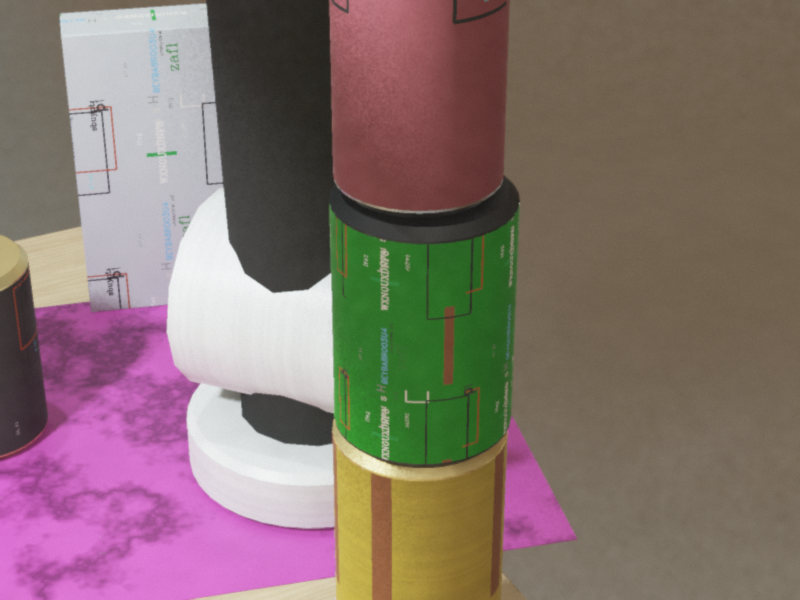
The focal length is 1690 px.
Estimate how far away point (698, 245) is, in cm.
257.6
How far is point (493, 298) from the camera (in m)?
0.650
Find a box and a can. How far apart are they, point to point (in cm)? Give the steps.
Box: pixel (139, 143), depth ≈ 101.8 cm
Can: pixel (424, 329), depth ≈ 64.4 cm
Gap across the image ≈ 19.7 cm
Depth gap = 101.8 - 64.4 = 37.4 cm
Straight-line distance = sqrt(gap across the image^2 + depth gap^2) = sqrt(19.7^2 + 37.4^2) = 42.3 cm
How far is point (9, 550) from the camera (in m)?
0.865
